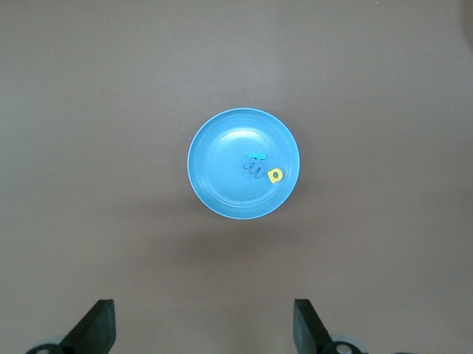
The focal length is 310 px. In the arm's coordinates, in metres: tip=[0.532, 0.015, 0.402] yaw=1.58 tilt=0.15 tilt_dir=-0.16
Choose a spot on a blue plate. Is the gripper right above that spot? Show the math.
Blue plate: pixel (225, 168)
Spot straight below the gripper: (224, 174)
Gap right in the picture: about 0.002 m
Gap up in the picture: about 0.011 m
Picture right, in the arm's axes = (cos(yaw), sin(yaw)) = (cos(1.58), sin(1.58)) = (-0.009, 1.000)
Picture up, in the arm's axes = (-sin(yaw), cos(yaw)) = (-1.000, -0.009)
Move = gap right * picture right + gap up * picture up = 0.002 * (-0.009, 1.000) + 0.011 * (-1.000, -0.009) = (-0.011, 0.002) m
Goal = tip + move = (0.532, 0.015) + (-0.011, 0.002) = (0.521, 0.017) m
Length of the move = sqrt((-0.011)^2 + 0.002^2) = 0.011 m
Lined up (within 0.02 m)? 0.011 < 0.02, so yes
